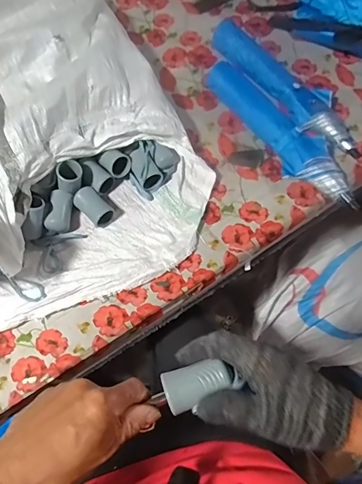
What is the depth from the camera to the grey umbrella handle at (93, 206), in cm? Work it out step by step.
Edges: (77, 191), (110, 223)
Physical size across the view ~ 7.1 cm
Apparent size = sqrt((110 - 77)**2 + (223 - 191)**2) = 46 px
Focal length ~ 400 px
Depth = focal length * physical size / apparent size = 400 * 7.1 / 46 = 61.7 cm
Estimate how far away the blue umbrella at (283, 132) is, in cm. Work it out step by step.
Edges: (208, 72), (356, 208)
Physical size across the view ~ 33.0 cm
Apparent size = sqrt((356 - 208)**2 + (208 - 72)**2) = 201 px
Depth = focal length * physical size / apparent size = 400 * 33.0 / 201 = 65.7 cm
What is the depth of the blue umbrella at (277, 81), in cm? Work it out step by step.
Edges: (218, 24), (359, 154)
Physical size across the view ~ 32.9 cm
Apparent size = sqrt((359 - 218)**2 + (154 - 24)**2) = 192 px
Depth = focal length * physical size / apparent size = 400 * 32.9 / 192 = 68.5 cm
